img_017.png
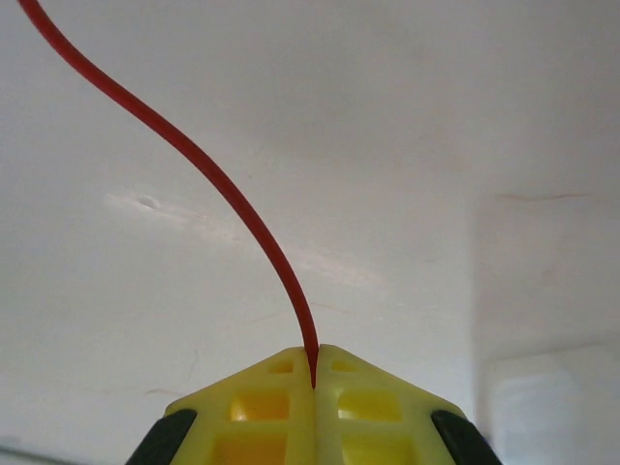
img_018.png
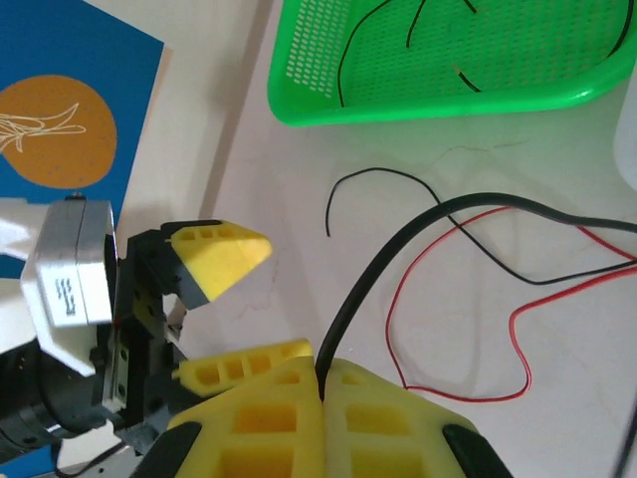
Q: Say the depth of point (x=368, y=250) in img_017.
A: The distance between the lens and point (x=368, y=250) in img_017 is 0.161 meters.
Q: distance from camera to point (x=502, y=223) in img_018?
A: The camera is separated from point (x=502, y=223) in img_018 by 0.358 meters.
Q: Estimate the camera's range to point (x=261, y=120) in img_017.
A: The camera depth at point (x=261, y=120) in img_017 is 0.141 meters.
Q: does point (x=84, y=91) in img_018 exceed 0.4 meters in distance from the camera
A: Yes.
